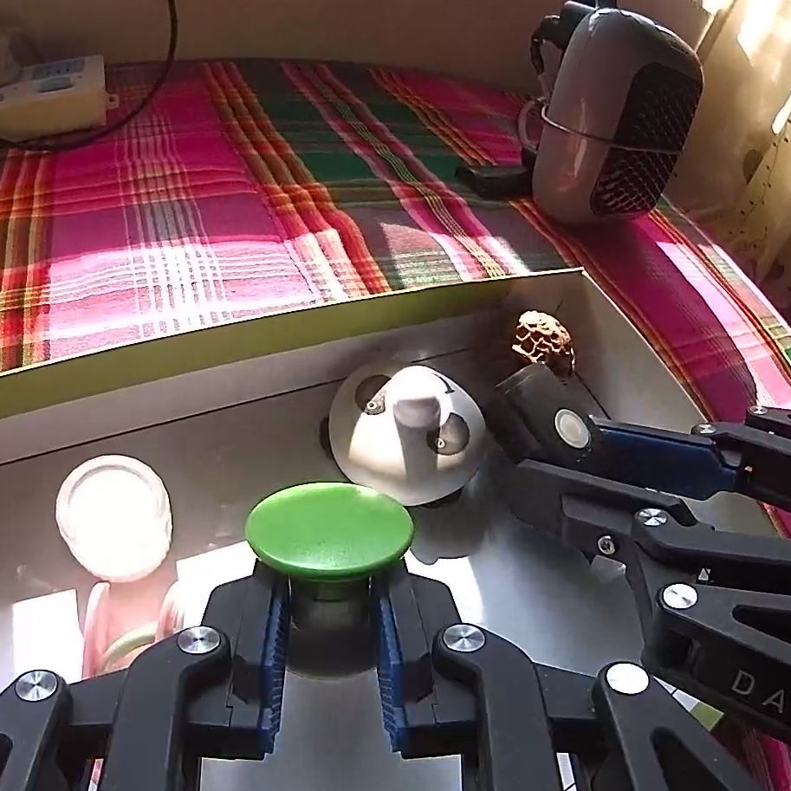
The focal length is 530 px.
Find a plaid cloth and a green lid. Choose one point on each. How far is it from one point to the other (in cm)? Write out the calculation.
Plaid cloth: at (265, 185), depth ≈ 24.3 cm
Green lid: at (327, 533), depth ≈ 9.9 cm
Difference in the image plane ≈ 13.2 cm
Depth difference = 24.3 - 9.9 = 14.4 cm
Distance = √(difference in the image plane² + depth difference²) = √(13.2² + 14.4²) = 19.5 cm
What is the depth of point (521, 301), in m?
0.179
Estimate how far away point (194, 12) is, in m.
0.320
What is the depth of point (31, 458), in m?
0.134
